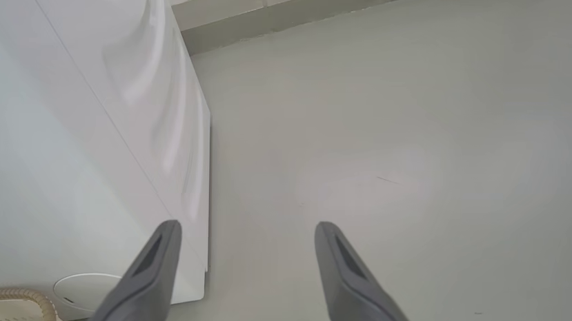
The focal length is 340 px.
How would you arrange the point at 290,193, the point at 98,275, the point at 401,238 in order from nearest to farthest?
the point at 98,275, the point at 401,238, the point at 290,193

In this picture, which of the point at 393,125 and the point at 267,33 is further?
the point at 267,33

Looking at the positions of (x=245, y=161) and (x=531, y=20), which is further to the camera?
(x=531, y=20)

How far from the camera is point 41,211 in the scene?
0.861ft

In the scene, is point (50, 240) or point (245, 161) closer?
point (50, 240)

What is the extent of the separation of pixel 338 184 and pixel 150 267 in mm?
503

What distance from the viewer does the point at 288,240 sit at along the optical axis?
0.501m

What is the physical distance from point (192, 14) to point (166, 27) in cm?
59.2

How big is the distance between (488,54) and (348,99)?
296 millimetres

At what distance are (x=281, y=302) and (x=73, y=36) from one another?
37.0cm

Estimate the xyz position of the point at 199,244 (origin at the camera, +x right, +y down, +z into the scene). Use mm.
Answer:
(-119, 113, 441)

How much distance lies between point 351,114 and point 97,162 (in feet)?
1.745

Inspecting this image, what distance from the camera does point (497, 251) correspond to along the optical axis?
0.448 meters

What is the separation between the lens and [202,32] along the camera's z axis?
0.999 meters

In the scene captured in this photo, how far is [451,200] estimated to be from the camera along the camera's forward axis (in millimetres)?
515

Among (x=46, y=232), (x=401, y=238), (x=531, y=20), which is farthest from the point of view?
(x=531, y=20)

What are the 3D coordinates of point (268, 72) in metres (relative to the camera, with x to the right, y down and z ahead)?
(-0.049, -0.215, 0.867)

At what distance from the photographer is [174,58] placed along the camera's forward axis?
534 mm

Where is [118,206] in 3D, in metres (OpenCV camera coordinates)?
(-0.145, 0.039, 0.273)

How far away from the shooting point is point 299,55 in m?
0.900

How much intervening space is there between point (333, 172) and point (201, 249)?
262 millimetres

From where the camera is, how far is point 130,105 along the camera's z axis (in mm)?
315

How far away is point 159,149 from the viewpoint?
0.370 meters
